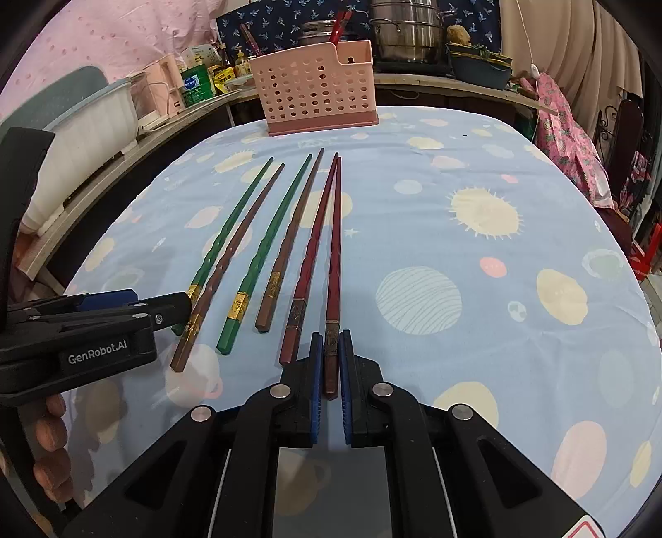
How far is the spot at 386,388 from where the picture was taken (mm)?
Around 74 millimetres.

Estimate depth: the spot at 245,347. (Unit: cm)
Around 13.6 centimetres.

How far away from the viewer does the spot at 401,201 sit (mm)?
Around 199 millimetres.

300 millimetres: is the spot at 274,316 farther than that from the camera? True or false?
False.

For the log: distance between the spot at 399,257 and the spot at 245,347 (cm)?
Around 10.9 centimetres.

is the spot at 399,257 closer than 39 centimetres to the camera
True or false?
True.

